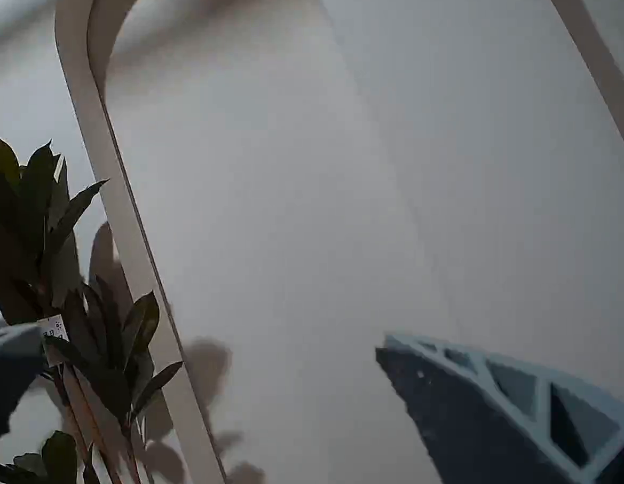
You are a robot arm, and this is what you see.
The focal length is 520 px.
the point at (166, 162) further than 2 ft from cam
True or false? true
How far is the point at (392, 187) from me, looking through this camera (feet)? 5 ft
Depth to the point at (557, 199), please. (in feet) 4 ft
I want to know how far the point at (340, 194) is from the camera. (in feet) 5 ft
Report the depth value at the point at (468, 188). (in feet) 4 ft
